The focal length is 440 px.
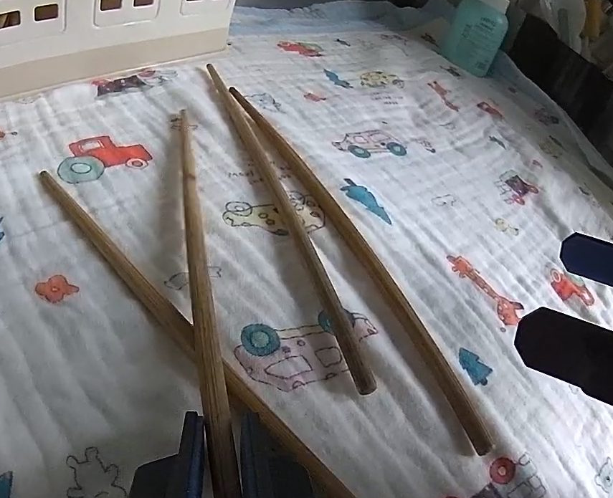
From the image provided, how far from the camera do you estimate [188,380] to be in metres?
0.131

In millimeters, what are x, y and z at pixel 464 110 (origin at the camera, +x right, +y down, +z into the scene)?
(151, -131, 383)

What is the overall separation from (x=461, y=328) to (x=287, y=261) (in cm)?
8.3

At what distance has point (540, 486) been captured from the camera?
0.143 metres

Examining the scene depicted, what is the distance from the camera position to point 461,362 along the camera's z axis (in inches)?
6.83

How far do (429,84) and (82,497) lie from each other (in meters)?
0.422

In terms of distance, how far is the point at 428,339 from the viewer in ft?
0.551

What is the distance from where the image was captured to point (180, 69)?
27.4 cm

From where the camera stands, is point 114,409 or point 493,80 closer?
point 114,409

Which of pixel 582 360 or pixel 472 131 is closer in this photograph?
pixel 582 360

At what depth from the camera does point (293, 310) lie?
0.534 ft

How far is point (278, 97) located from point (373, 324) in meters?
0.177

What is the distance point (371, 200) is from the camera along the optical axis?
0.738 feet

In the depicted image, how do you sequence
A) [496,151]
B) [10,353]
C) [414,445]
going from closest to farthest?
[10,353] → [414,445] → [496,151]

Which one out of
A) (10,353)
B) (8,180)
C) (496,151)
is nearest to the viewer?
(10,353)

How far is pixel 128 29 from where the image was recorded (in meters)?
0.237

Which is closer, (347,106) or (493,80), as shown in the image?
(347,106)

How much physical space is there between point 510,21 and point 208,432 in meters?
0.634

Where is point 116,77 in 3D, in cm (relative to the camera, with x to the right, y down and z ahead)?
(-11.4, -11.4, 24.9)

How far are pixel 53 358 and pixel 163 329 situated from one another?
38mm

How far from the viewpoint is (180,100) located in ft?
0.795

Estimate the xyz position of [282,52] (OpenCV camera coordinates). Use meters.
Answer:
(-0.014, -0.166, 0.348)

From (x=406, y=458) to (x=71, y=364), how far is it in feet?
0.380
